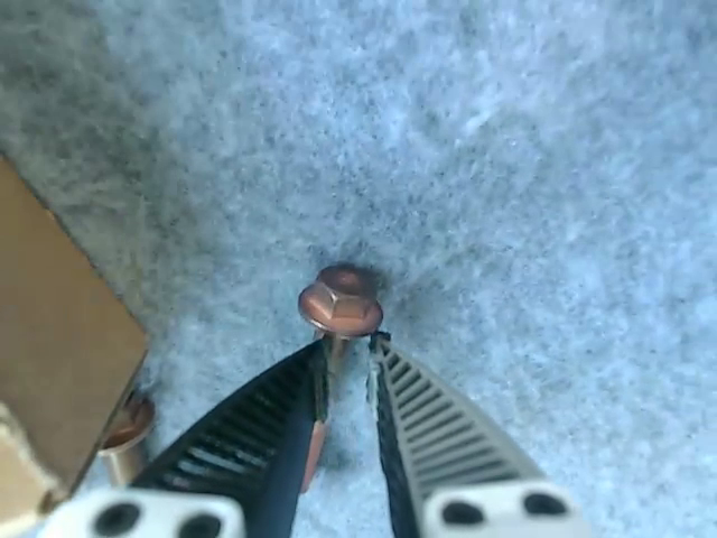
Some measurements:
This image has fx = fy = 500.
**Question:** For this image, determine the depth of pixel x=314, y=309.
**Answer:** 4.6 in

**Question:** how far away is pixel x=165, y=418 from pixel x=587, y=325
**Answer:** 4.8 in

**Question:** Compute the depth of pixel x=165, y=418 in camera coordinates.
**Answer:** 5.8 in

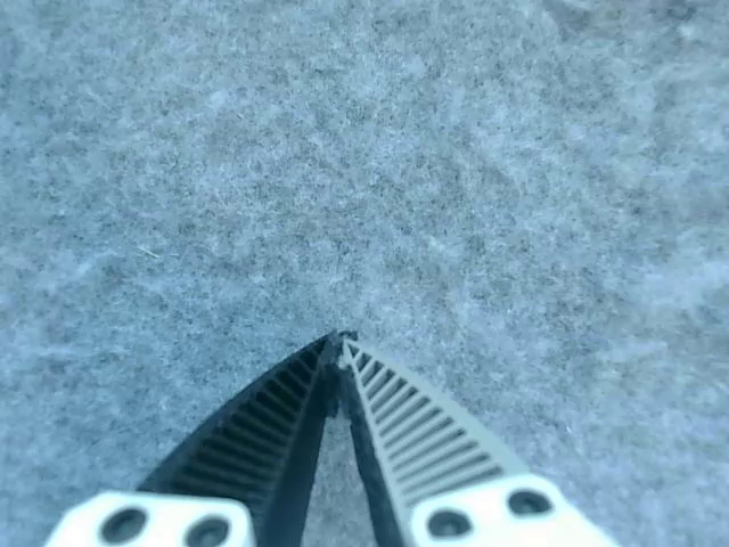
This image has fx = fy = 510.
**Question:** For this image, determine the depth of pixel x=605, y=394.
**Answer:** 5.3 in

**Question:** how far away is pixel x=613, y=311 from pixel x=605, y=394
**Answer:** 0.9 in

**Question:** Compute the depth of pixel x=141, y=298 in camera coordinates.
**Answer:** 5.5 in

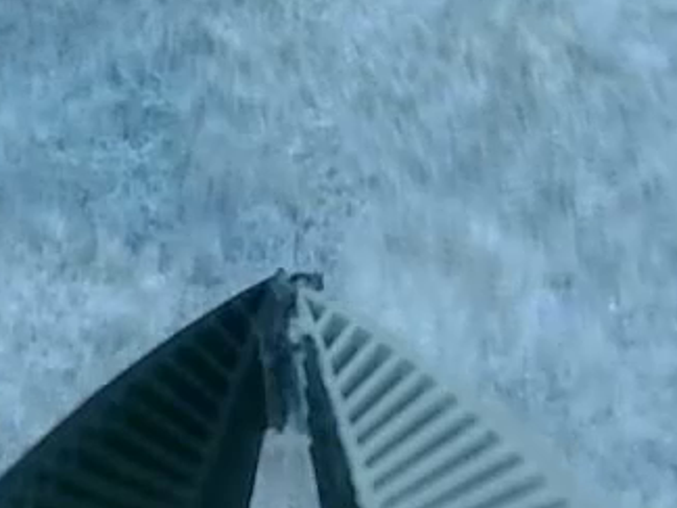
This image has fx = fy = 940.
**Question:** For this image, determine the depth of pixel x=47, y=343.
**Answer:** 5.7 in

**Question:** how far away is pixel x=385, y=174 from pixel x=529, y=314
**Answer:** 1.2 in

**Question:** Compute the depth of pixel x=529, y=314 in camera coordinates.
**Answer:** 5.5 in

